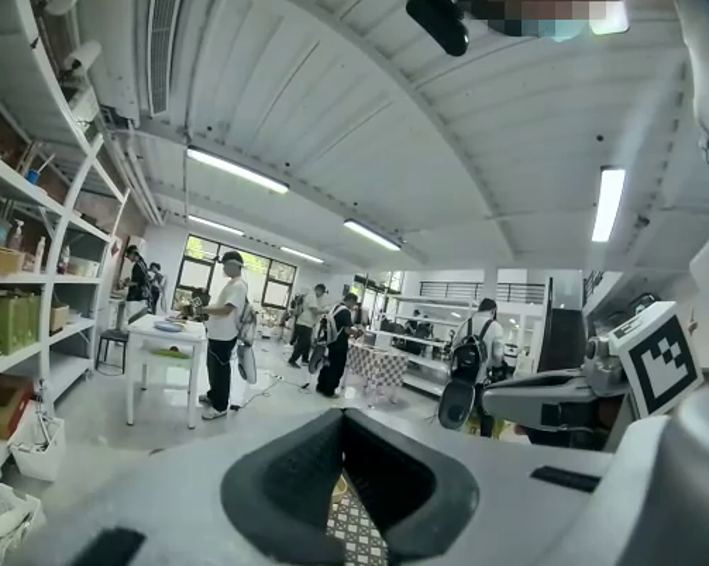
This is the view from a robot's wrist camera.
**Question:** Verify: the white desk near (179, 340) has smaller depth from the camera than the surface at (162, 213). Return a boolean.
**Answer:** true

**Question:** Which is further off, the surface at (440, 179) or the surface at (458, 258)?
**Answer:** the surface at (458, 258)

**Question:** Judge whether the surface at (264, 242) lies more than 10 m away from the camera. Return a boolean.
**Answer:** false

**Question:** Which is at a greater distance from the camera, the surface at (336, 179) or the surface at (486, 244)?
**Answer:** the surface at (486, 244)

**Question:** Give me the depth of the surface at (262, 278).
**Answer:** 4.92 m

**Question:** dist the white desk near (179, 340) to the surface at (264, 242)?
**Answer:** 4.01 m

